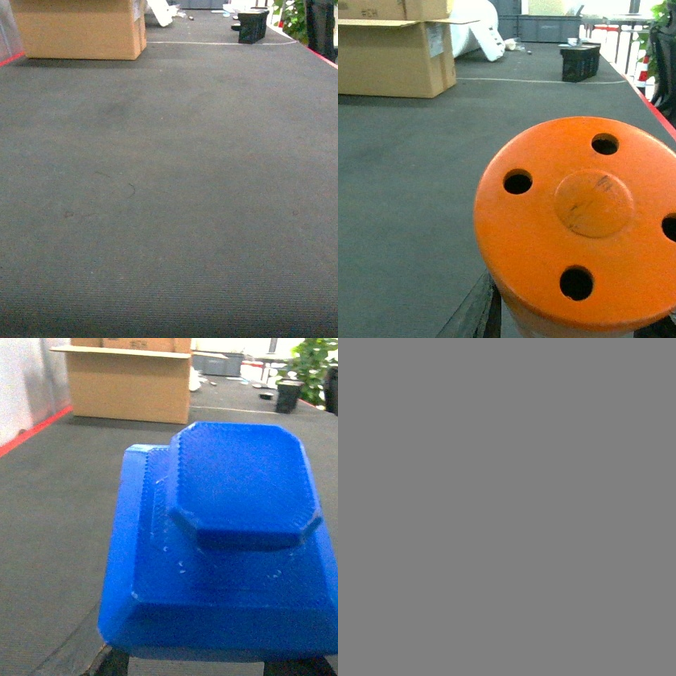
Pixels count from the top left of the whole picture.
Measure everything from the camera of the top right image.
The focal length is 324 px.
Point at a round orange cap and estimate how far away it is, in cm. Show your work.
Pixel: (596, 233)
Edges: (543, 122), (644, 325)
Span in pixels = sqrt((644 - 543)^2 + (325 - 122)^2) = 227 px
True span: about 4.6 cm
Distance = focal length * true span / span in pixels = 324 * 4.6 / 227 = 6.6 cm
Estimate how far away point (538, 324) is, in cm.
6.9
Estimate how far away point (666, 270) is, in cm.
6.1
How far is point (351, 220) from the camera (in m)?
0.519
